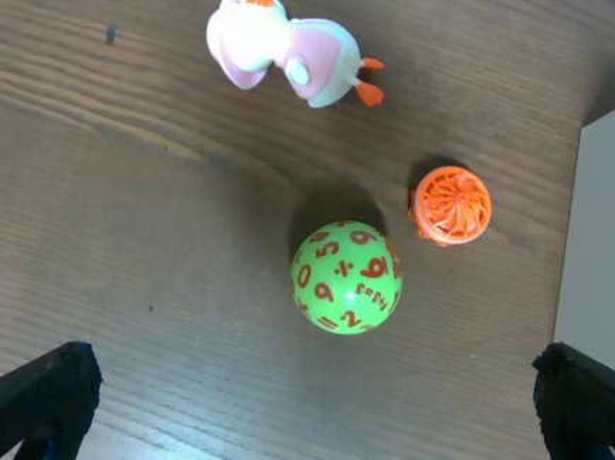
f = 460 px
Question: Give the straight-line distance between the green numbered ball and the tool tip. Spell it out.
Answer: fifteen centimetres

